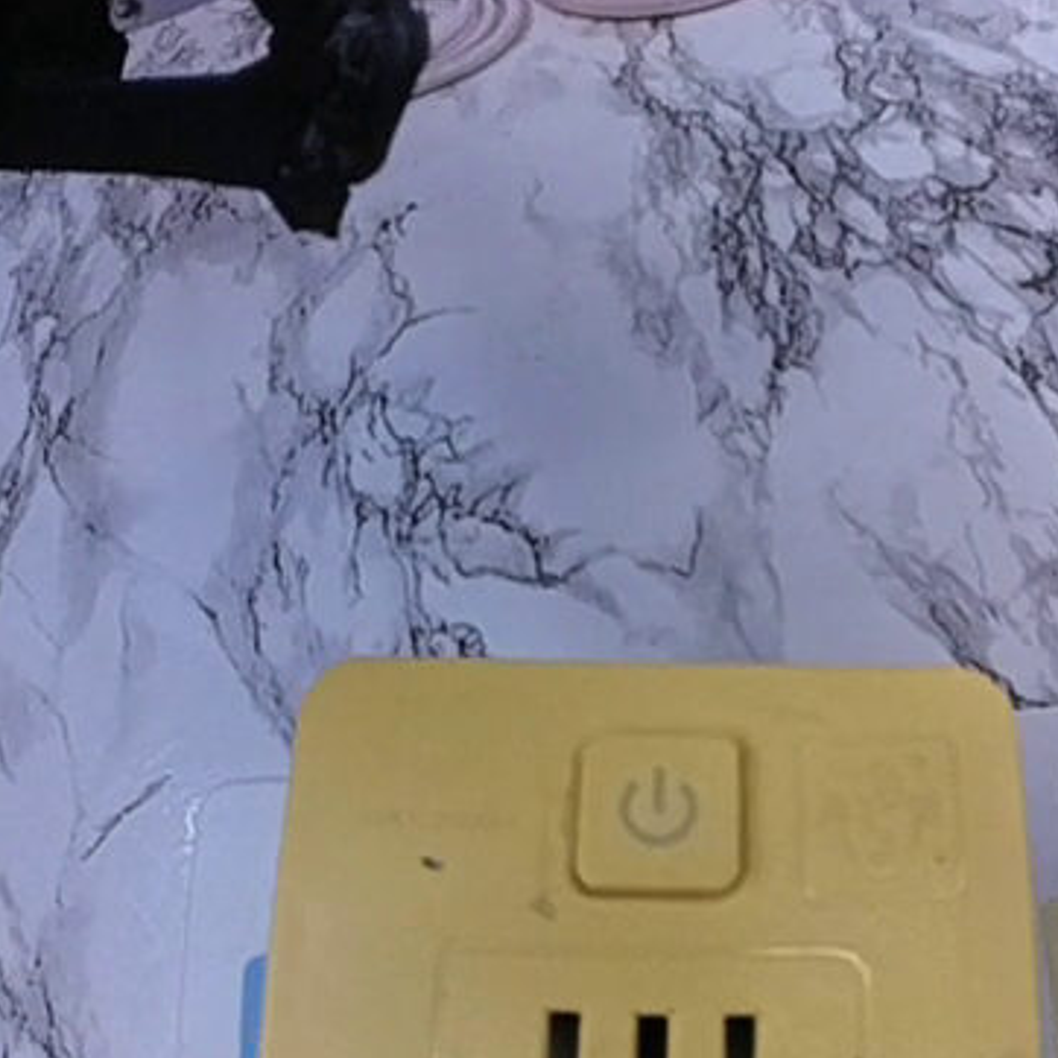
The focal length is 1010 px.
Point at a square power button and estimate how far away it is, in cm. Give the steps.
Pixel: (659, 796)
Endpoints: (580, 815), (740, 815)
Span in pixels = 740 - 580 = 160 px
True span ≈ 1.2 cm
Depth = focal length · true span / span in pixels = 1010 · 1.2 / 160 = 7.6 cm
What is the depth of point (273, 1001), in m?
0.069
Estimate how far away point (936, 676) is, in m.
0.078
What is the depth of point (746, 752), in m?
0.076
